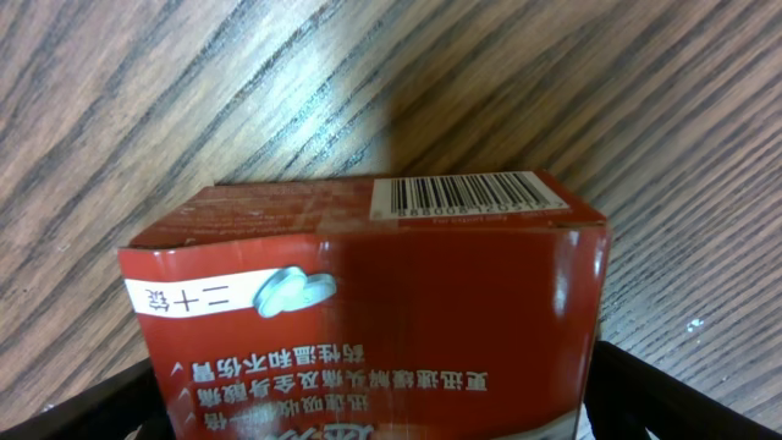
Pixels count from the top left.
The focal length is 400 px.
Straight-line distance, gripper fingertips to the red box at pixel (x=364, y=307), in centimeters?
4.1
